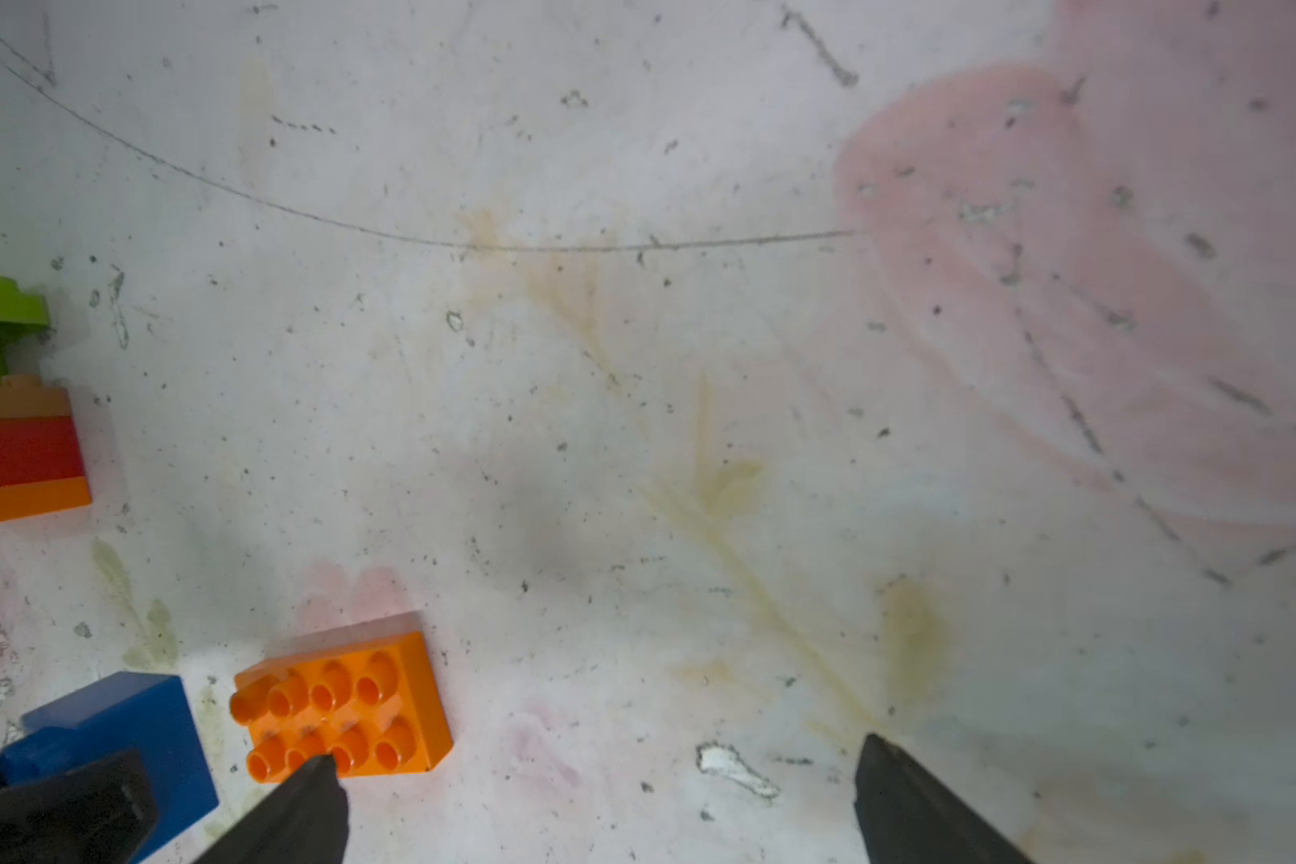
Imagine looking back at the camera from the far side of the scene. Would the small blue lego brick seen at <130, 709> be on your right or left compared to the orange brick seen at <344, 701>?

right

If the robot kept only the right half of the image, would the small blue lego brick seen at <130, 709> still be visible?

no

